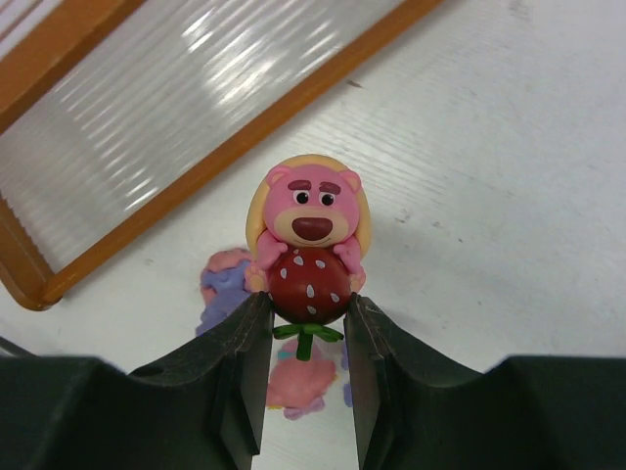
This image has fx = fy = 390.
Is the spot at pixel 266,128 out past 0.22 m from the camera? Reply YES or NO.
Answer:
YES
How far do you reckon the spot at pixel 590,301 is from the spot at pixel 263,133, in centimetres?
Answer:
A string stretched from the spot at pixel 590,301 to the spot at pixel 263,133 would measure 28.2 cm.
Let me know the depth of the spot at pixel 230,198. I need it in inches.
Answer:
The estimated depth of the spot at pixel 230,198 from the camera is 12.8 in.
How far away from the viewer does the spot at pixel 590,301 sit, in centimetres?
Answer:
In this image, the depth of the spot at pixel 590,301 is roughly 28.8 cm.
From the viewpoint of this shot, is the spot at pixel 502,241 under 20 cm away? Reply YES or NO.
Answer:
NO
